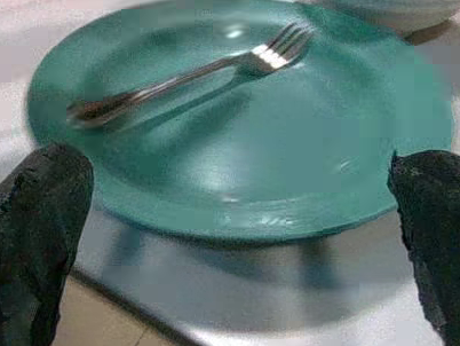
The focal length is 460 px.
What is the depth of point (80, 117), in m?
0.247
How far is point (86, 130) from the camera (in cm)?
24.7
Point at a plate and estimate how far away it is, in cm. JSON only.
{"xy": [239, 157], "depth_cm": 24.2}
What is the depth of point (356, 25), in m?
0.311
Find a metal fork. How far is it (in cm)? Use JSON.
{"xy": [285, 48], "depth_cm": 31.7}
